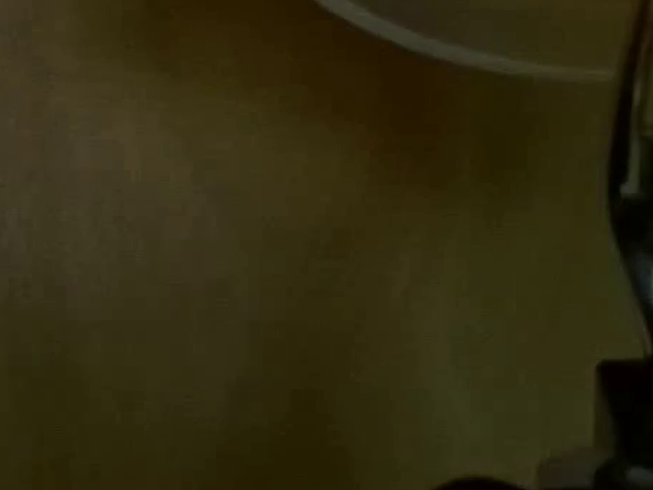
### Between the spot at 568,300 and the spot at 173,263, which is further from where the shot was taken? Use a full sentence.
Out of the spot at 173,263 and the spot at 568,300, the one further from the camera is the spot at 568,300.

### what depth is the spot at 598,55 at
Use a full sentence.
Measured from the camera, the spot at 598,55 is 21.8 centimetres away.

### Give me the depth of the spot at 472,369. Use a full sentence.
The z-distance from the camera to the spot at 472,369 is 29.1 centimetres.

